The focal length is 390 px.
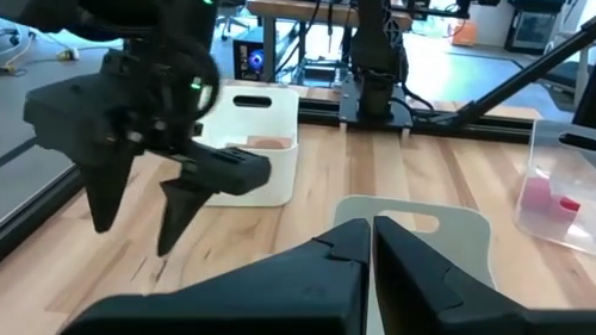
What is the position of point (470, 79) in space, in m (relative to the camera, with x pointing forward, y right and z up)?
(3.234, 1.504, 0.770)

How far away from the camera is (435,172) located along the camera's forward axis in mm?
556

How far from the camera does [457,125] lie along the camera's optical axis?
65.0 cm

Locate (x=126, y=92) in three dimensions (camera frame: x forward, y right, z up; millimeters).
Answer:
(254, -107, 47)

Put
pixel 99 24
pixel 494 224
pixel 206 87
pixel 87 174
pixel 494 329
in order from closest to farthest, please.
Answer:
1. pixel 494 329
2. pixel 99 24
3. pixel 206 87
4. pixel 87 174
5. pixel 494 224

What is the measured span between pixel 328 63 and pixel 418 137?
213.0cm

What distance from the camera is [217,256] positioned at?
400 mm

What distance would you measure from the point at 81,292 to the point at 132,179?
185 millimetres

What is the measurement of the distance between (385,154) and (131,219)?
1.196 ft

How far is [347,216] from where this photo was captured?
352 millimetres

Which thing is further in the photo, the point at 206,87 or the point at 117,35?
the point at 206,87

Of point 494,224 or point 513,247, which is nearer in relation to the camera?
point 513,247

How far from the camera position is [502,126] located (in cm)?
66.1

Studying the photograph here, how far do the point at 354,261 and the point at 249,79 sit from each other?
8.854 feet

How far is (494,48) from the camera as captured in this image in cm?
430.1

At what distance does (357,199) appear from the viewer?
0.353 m

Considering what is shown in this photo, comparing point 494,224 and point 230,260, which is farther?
point 494,224

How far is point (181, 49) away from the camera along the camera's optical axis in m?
0.260

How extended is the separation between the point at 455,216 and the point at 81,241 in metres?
0.374

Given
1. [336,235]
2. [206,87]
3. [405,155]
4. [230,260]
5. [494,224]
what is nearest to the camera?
[336,235]

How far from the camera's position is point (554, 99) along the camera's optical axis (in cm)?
242.5

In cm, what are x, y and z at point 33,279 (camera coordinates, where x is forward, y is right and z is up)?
(37.0, -23.8, -10.2)
